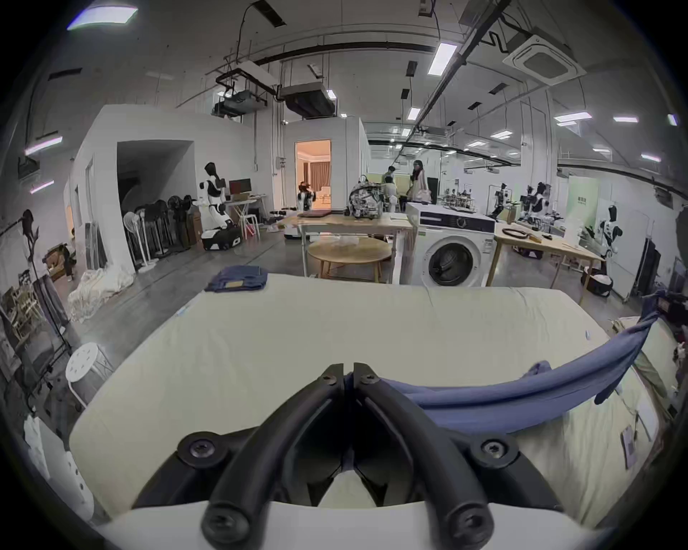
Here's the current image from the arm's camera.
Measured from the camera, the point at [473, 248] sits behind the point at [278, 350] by 0.73 meters.
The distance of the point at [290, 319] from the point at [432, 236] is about 1.06 meters.
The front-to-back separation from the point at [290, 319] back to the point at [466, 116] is 4.81 meters.
